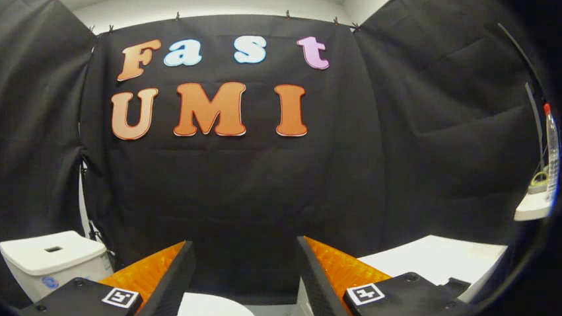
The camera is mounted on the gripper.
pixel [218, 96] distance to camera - 1.069 metres
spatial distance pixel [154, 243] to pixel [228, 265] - 0.452 metres
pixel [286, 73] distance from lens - 1.148 metres
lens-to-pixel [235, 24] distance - 1.117 metres
